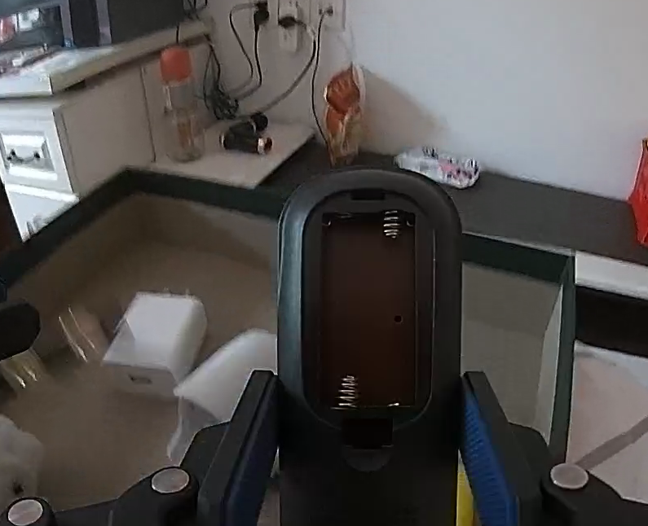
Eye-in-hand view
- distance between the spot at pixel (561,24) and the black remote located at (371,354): 1063 mm
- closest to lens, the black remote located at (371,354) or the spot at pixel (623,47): The black remote located at (371,354)
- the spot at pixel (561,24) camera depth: 894 mm
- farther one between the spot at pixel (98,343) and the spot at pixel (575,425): The spot at pixel (98,343)
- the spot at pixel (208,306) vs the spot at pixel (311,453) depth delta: 177 mm
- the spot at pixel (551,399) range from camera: 173 mm
